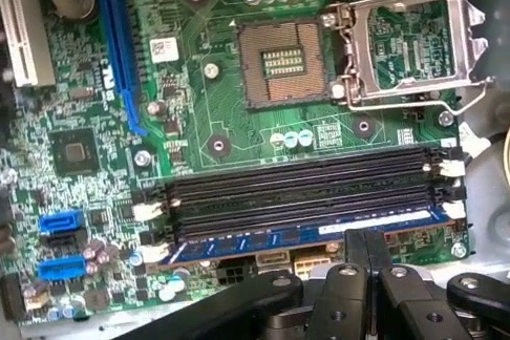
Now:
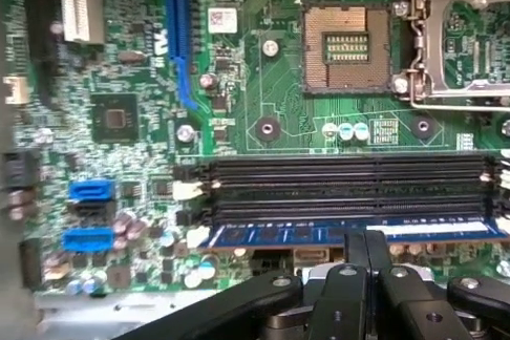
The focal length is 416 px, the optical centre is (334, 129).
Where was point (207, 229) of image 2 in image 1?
[169, 245]
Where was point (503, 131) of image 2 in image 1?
[439, 122]
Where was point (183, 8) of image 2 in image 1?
[124, 43]
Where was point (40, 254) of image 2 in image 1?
[19, 287]
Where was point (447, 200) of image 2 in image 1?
[394, 193]
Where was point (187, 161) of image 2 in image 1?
[147, 183]
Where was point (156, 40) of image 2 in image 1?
[105, 75]
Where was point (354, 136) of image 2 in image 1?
[298, 143]
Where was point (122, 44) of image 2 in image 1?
[73, 82]
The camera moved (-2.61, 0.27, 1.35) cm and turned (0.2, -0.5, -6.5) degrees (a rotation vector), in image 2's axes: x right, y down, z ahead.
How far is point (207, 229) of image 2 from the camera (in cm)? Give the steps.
Same point in image 1: (169, 245)
Lens distortion: small
Corrected for the turn = (169, 245) rotated by (-0.2, 0.5, 6.5) degrees = (161, 227)
Shift in x = 161 − 207 = -46 px
Pixels from centre = 161 − 334 = -173 px
Depth = (focal length × move right − pixels from centre × move ahead) ÷ shift = (416 × (-2.61) − (-173) × 1.35) ÷ (-46) = (-1085.76 − (-233.55)) ÷ (-46) = -852.21 ÷ (-46) = 18.5 cm
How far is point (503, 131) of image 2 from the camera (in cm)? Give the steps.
Same point in image 1: (439, 122)
Lens distortion: small
Corrected for the turn = (439, 122) rotated by (-0.2, 0.5, 6.5) degrees = (443, 136)
Shift in x = 443 − 503 = -60 px
Pixels from centre = 443 − 334 = 109 px
Depth = (focal length × move right − pixels from centre × move ahead) ÷ shift = (416 × (-2.61) − 109 × 1.35) ÷ (-60) = (-1085.76 − 147.15) ÷ (-60) = -1232.91 ÷ (-60) = 20.5 cm
